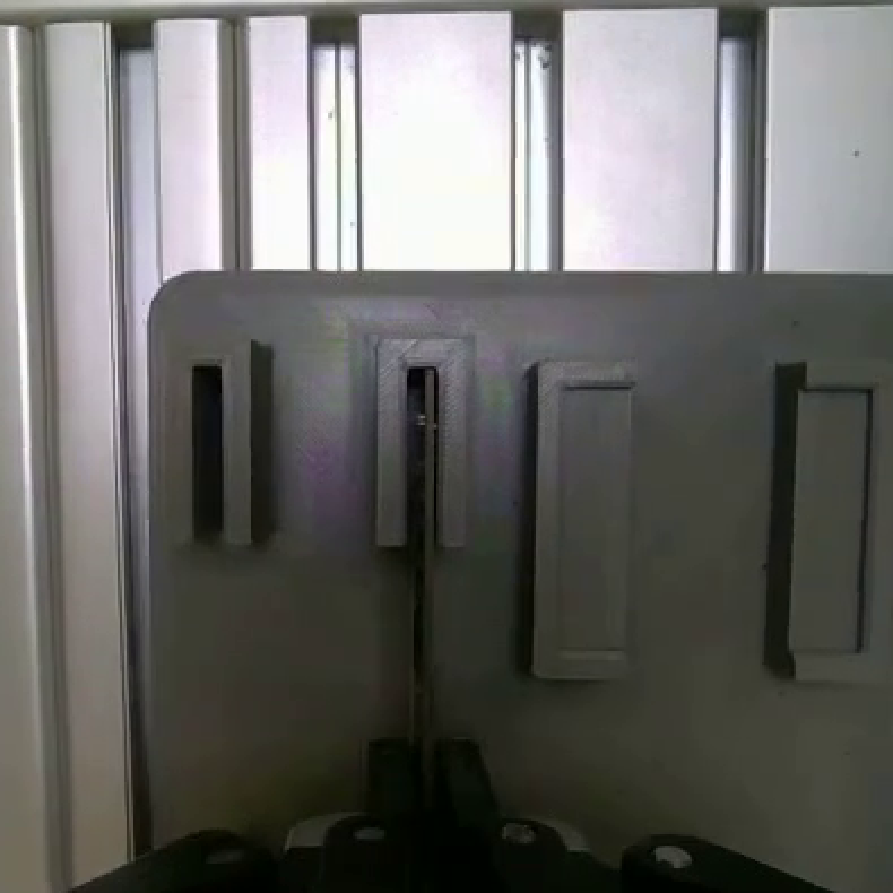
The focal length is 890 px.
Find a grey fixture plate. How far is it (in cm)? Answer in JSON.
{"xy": [851, 778], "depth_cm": 17.2}
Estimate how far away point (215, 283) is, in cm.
17.0
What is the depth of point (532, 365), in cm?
16.8
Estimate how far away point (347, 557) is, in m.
0.172
